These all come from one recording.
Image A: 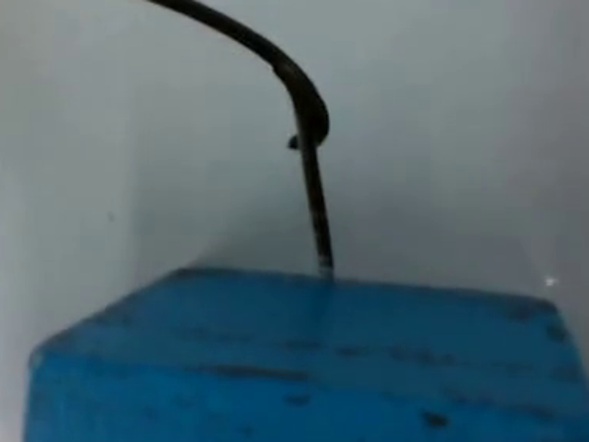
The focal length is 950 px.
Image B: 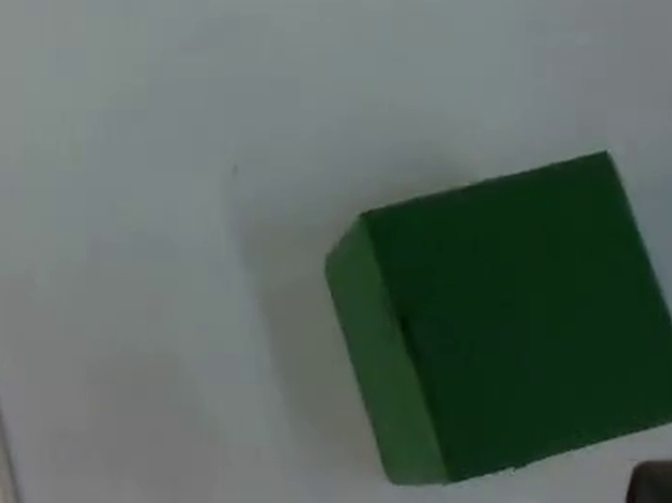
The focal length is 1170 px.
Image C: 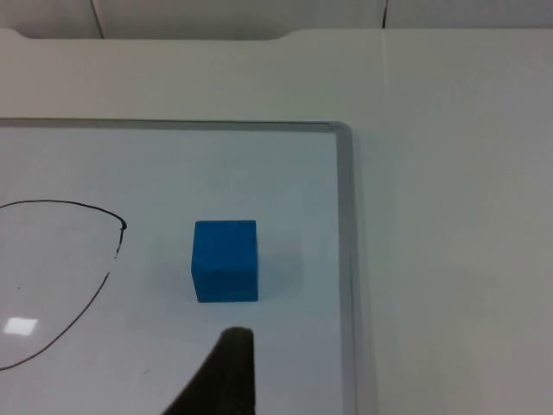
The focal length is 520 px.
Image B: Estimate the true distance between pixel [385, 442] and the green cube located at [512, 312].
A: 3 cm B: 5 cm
B

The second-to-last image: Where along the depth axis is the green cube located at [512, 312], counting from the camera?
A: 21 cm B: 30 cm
A

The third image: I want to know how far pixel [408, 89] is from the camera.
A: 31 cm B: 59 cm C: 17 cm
B

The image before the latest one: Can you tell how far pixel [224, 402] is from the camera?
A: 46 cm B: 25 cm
B

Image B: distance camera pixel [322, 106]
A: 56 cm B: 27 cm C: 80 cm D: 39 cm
B

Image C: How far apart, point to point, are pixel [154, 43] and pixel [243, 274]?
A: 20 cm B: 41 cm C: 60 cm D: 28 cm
B

